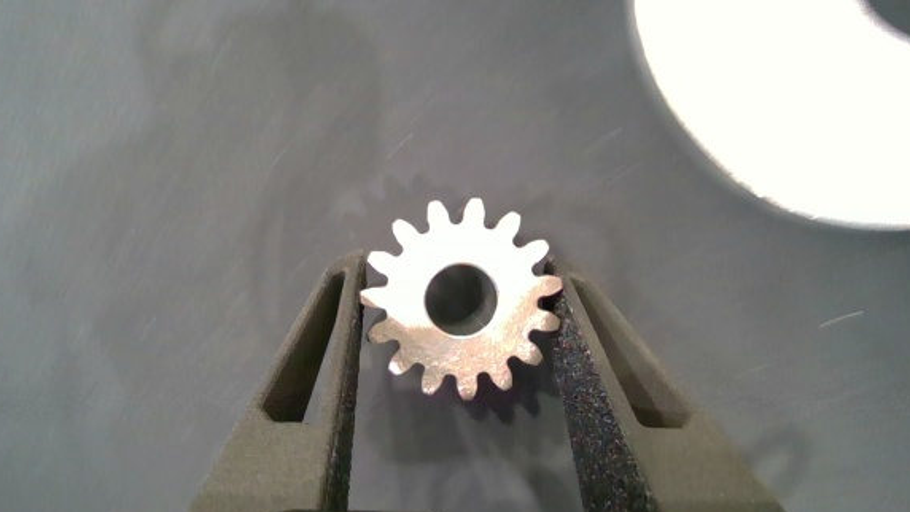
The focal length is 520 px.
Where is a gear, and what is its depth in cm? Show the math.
Pixel: (444, 333)
Edges: (461, 221), (461, 396)
Apparent size = 396 - 221 = 175 px
Physical size ~ 3.8 cm
Distance = focal length * physical size / apparent size = 520 * 3.8 / 175 = 11.3 cm
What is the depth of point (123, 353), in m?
0.150
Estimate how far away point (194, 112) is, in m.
0.147
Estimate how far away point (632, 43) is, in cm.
14.5
